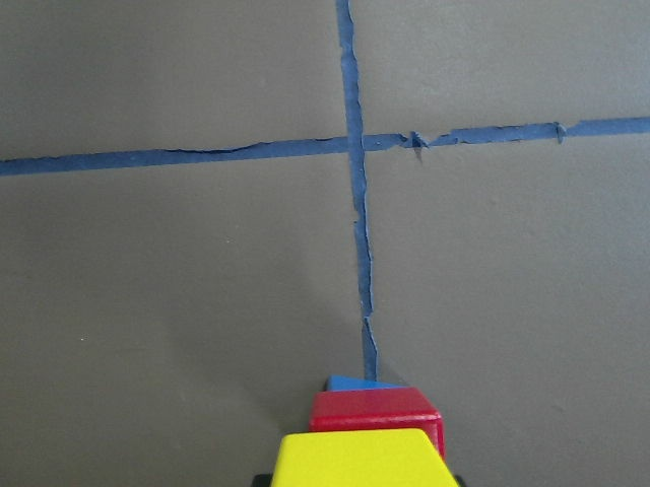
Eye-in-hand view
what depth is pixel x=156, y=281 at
About 10.9 inches.
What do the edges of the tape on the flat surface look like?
The tape's edges are ragged and torn in places.
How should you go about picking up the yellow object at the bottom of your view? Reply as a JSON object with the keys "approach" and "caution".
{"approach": "Come down from above and grip it by two opposite sides", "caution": "Lift it gently so the red object next to it isn't knocked"}
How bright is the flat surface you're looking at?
The surface looks fairly dim, with a soft, darker shadow toward the lower middle.
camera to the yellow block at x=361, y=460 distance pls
About 5.6 inches.
